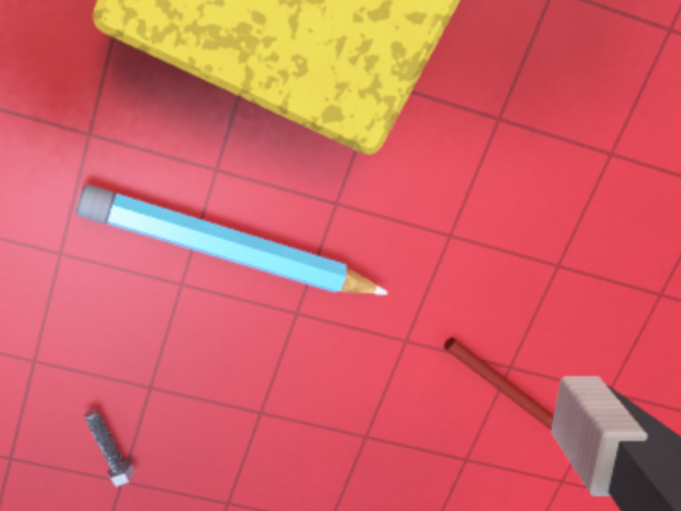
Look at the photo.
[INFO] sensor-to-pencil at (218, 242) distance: 0.221 meters
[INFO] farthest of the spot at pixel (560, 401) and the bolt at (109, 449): The bolt at (109, 449)
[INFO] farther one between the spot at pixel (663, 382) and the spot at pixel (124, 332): The spot at pixel (663, 382)
